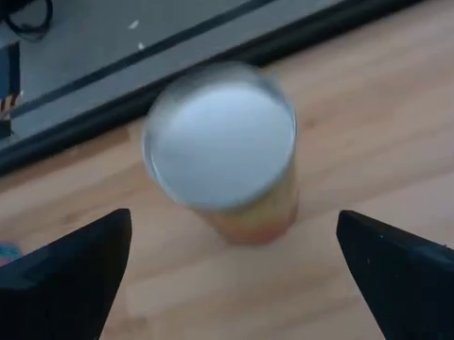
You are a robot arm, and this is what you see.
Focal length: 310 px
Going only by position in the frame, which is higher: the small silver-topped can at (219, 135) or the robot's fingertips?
The small silver-topped can at (219, 135).
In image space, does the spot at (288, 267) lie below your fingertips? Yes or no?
Yes.
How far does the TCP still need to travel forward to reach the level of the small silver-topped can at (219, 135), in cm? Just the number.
2.6
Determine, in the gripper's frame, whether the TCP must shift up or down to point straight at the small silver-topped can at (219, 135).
up
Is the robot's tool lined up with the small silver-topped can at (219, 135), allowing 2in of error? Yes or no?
Yes.
